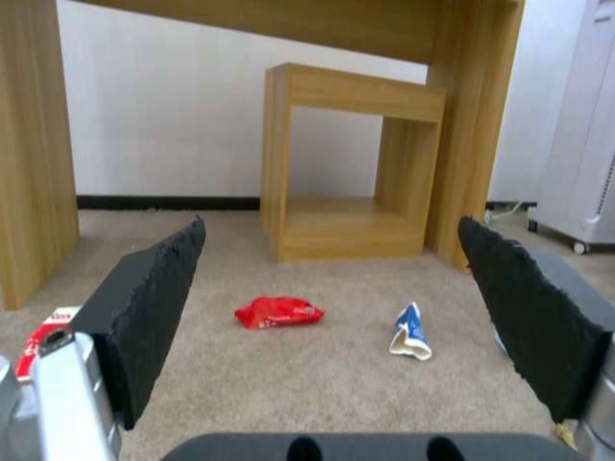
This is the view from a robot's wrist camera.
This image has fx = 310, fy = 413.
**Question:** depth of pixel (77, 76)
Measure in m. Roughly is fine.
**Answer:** Roughly 1.17 meters.

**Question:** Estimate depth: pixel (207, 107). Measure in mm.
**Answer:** Roughly 1322 millimeters.

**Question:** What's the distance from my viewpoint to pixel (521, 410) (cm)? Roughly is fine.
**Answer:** Roughly 60 centimeters.

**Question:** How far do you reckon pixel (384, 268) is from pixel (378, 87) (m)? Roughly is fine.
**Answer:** Roughly 0.46 meters.

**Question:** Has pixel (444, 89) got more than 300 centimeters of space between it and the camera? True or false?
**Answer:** False.

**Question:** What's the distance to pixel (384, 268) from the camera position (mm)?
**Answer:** Roughly 1074 millimeters.

